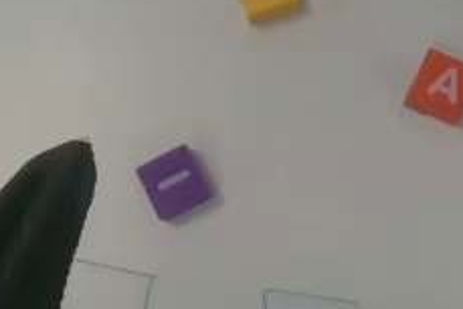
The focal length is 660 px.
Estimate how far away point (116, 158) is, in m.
0.36
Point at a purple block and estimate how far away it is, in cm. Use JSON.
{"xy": [178, 190], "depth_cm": 33.9}
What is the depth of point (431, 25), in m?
0.36
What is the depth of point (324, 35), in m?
0.36
